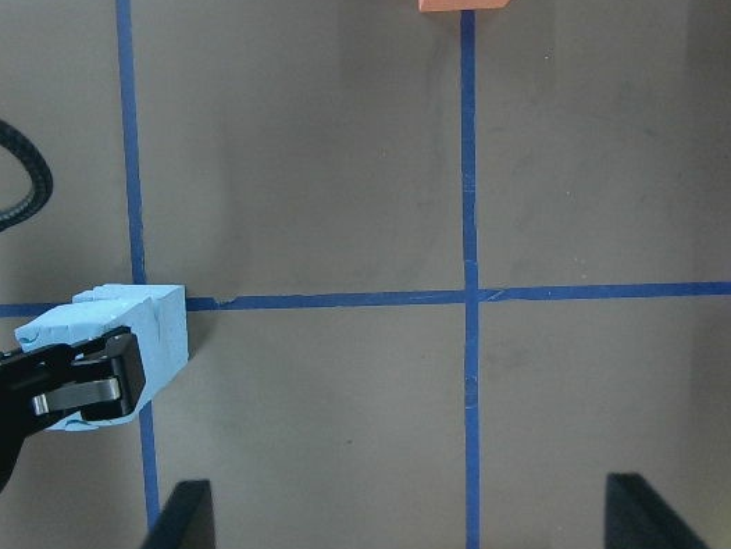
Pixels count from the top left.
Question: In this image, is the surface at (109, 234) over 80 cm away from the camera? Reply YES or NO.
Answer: NO

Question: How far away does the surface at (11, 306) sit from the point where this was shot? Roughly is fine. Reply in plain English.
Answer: The surface at (11, 306) has a depth from the camera of 48 cm.

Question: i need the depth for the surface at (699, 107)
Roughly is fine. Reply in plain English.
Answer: The surface at (699, 107) lies at roughly 46 cm from the camera.

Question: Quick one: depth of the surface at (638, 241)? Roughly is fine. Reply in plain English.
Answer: Judging by eye, the surface at (638, 241) is 47 cm from the camera.

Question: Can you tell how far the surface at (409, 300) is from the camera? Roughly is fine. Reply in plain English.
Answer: In camera coordinates, the surface at (409, 300) has a depth of 48 cm.

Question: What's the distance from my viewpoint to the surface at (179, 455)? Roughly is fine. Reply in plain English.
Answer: The range from the camera to the surface at (179, 455) is 49 cm.

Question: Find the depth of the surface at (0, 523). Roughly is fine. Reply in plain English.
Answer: From the lens, the surface at (0, 523) is about 50 cm away.

